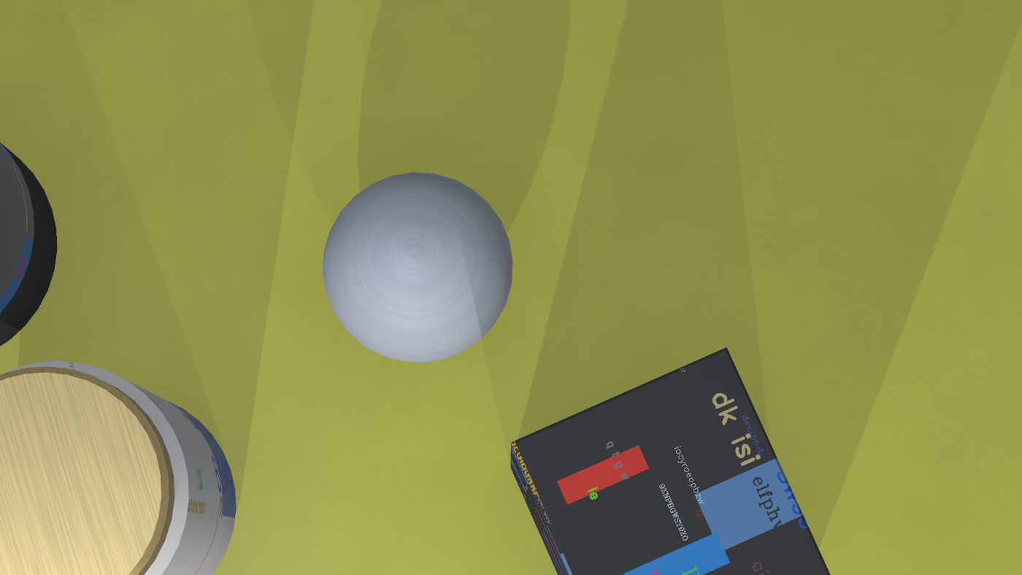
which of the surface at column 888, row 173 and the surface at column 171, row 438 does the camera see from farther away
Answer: the surface at column 888, row 173
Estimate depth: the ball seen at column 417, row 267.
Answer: 742 millimeters
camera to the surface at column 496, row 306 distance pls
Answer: 762 millimeters
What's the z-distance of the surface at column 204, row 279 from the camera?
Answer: 809 millimeters
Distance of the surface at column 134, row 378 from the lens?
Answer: 804 millimeters
